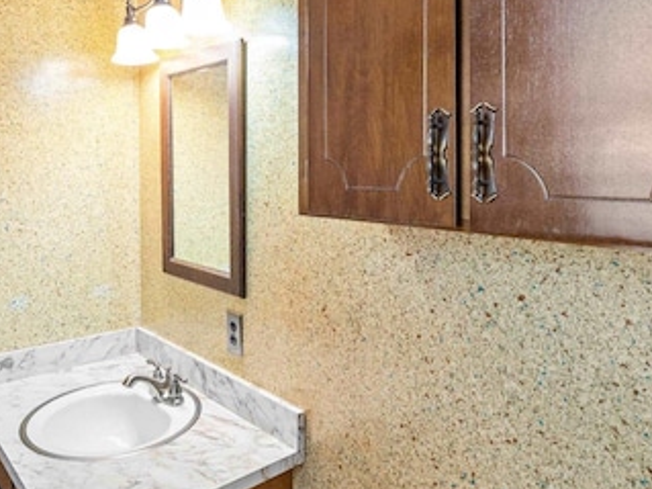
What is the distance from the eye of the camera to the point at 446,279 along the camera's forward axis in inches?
43.1

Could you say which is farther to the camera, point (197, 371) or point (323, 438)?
point (197, 371)

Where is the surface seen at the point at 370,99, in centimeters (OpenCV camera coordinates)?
(7, -23, 87)

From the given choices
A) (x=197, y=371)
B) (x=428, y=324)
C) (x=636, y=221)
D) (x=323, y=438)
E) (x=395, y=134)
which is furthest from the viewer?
(x=197, y=371)

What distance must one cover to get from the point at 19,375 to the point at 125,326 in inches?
15.4

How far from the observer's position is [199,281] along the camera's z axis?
1.72 metres

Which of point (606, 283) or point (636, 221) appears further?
point (606, 283)

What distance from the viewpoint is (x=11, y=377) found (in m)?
1.75

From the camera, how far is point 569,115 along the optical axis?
65cm

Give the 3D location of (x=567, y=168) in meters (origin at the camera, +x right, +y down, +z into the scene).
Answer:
(0.28, -0.09, 0.66)

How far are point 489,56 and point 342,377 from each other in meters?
0.83

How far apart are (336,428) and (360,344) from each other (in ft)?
0.74

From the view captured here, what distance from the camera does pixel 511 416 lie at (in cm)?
101

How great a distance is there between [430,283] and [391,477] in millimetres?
434

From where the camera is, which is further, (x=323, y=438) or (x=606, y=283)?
(x=323, y=438)

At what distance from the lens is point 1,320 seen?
174 centimetres

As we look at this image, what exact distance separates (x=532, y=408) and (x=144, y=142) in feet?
5.14

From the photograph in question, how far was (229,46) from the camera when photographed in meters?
1.50

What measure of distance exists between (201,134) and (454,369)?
104cm

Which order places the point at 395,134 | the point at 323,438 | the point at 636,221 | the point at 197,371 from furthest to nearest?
1. the point at 197,371
2. the point at 323,438
3. the point at 395,134
4. the point at 636,221

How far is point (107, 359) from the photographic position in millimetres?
1976

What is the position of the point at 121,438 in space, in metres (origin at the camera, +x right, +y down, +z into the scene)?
(-0.62, 0.58, 1.66)

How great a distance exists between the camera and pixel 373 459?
126 centimetres
